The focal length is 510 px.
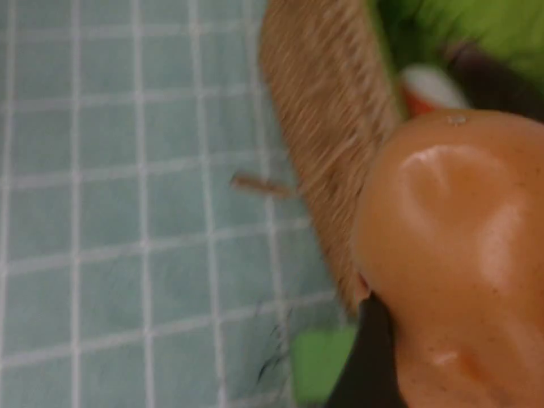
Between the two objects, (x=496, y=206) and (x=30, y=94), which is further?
(x=30, y=94)

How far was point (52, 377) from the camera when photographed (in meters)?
0.30

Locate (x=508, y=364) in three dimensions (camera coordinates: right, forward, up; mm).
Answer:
(42, 89, -29)

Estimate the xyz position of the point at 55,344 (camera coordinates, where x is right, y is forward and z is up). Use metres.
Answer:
(-0.124, 0.308, -0.081)

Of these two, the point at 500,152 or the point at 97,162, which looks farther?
the point at 97,162

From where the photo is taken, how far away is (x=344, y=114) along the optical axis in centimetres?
27.2

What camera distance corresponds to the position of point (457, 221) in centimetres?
9.5

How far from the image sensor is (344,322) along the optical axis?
12.99 inches

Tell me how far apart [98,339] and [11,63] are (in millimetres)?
192

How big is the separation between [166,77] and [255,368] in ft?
0.68

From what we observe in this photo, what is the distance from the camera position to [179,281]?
0.33 metres

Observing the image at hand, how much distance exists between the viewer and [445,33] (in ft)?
1.24

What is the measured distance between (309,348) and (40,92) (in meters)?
0.24

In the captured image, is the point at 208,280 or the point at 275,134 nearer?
the point at 208,280

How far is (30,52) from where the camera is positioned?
36.5 cm

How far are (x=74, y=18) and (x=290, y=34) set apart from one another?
16.0 centimetres

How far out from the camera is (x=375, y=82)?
0.25 meters

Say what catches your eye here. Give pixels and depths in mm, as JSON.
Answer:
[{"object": "potato", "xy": [501, 255], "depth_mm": 89}]
